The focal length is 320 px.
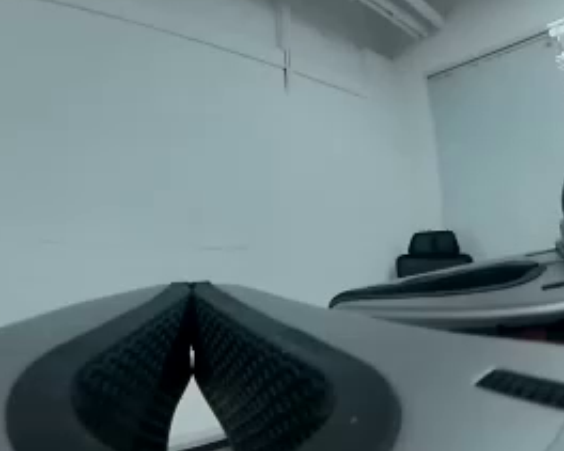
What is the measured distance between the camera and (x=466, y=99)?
2.310 metres

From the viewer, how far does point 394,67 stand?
105.84 inches

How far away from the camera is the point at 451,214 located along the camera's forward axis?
2494mm

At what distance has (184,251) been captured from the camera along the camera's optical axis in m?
1.460

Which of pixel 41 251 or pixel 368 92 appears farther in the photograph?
pixel 368 92

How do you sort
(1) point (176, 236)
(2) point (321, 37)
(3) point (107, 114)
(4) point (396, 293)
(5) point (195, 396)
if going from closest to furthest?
1. (4) point (396, 293)
2. (5) point (195, 396)
3. (3) point (107, 114)
4. (1) point (176, 236)
5. (2) point (321, 37)

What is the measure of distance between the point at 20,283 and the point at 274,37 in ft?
6.320

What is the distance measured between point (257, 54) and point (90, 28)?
0.978 meters

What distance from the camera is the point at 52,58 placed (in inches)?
39.03

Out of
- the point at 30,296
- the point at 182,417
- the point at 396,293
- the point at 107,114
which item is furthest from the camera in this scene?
the point at 107,114

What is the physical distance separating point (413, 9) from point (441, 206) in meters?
1.530

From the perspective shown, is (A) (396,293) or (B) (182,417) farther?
(B) (182,417)

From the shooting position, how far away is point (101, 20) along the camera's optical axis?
1110 millimetres

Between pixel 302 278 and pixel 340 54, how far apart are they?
1616mm

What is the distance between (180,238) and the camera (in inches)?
56.82

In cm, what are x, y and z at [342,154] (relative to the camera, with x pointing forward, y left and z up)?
(218.4, -41.6, 45.4)

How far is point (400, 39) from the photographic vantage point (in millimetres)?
2608

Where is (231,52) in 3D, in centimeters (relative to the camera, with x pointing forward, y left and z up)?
(159.8, 24.5, 94.6)

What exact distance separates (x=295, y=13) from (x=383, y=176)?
1.360 metres

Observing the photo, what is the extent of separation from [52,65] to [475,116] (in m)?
2.745

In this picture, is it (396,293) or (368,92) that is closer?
(396,293)

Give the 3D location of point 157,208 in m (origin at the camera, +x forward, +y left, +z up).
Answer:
(1.362, 0.541, 0.058)

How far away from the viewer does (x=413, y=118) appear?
262.3cm
